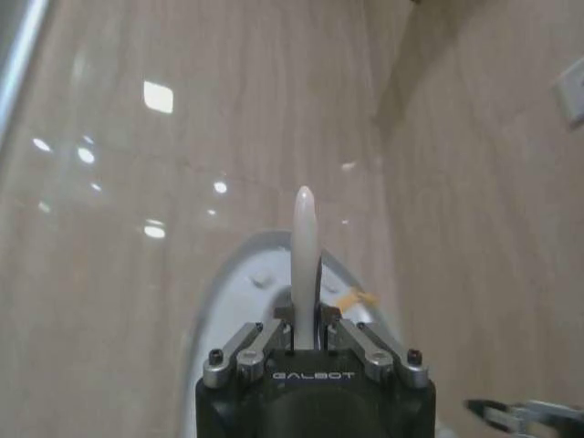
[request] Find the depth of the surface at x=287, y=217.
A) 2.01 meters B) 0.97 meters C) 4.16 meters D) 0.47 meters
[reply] B) 0.97 meters
